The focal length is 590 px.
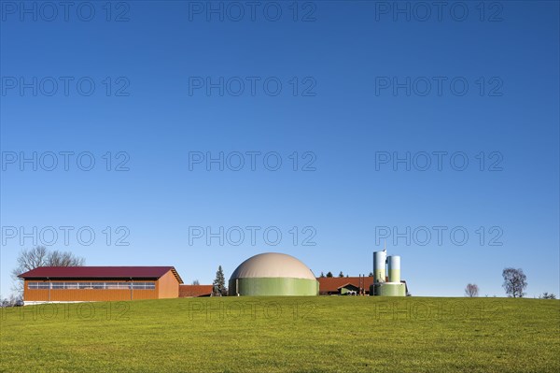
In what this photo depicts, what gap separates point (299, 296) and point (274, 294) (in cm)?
875

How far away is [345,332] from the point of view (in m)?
29.7

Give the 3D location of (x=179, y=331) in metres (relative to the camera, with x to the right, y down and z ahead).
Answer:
(-5.43, 7.83, 32.06)

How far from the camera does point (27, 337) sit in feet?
101

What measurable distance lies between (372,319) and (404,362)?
18.1 metres

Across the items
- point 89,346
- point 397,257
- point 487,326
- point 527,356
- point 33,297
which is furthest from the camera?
point 33,297

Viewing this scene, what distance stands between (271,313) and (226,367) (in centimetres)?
2397

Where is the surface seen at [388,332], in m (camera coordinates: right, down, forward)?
(5.33, 7.14, 29.05)

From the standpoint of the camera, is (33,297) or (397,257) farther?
(33,297)

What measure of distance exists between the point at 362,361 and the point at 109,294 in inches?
2447

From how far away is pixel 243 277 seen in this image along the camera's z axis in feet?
222

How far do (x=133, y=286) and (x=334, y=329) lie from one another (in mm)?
49689

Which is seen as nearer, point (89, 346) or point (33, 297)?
point (89, 346)

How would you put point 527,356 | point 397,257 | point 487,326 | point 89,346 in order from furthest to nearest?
point 397,257 > point 487,326 > point 89,346 > point 527,356

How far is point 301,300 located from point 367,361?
34.1 metres

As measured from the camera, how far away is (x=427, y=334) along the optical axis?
91.4 ft

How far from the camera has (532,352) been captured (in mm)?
20594

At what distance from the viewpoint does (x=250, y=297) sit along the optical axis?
58.7 metres

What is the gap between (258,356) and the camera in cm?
2064

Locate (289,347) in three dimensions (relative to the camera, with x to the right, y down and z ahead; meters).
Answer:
(0.39, 6.33, 23.38)

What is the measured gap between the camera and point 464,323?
32.9 metres

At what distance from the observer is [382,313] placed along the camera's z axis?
1569 inches

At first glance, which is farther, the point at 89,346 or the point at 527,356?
the point at 89,346
